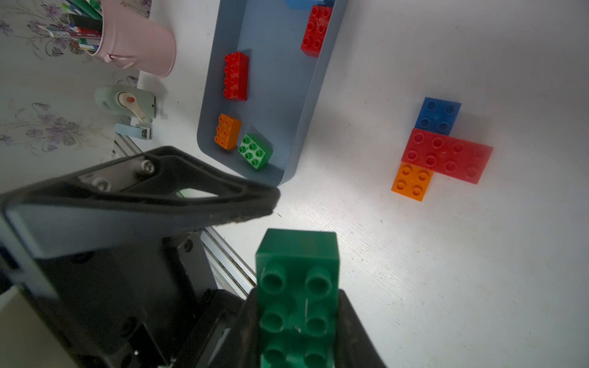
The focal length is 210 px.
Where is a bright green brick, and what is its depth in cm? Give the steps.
Position in the image: (255, 151)
Edges: (242, 138), (267, 163)
Span in the image = √((267 − 242)² + (163 − 138)²) = 35 px
Actual span ≈ 5.3 cm
Distance = focal length × actual span ÷ span in the image = 210 × 5.3 ÷ 35 = 31.8 cm
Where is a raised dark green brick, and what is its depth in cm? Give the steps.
Position in the image: (297, 286)
Edges: (257, 298), (338, 298)
Span in the image = 338 − 257 = 81 px
Actual span ≈ 3.0 cm
Distance = focal length × actual span ÷ span in the image = 210 × 3.0 ÷ 81 = 7.8 cm
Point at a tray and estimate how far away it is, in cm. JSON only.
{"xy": [277, 79], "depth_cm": 30.9}
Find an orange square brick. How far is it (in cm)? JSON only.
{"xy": [411, 182], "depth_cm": 22.0}
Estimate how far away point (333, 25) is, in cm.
24.4
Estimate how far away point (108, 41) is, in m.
0.34
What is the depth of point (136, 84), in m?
0.56
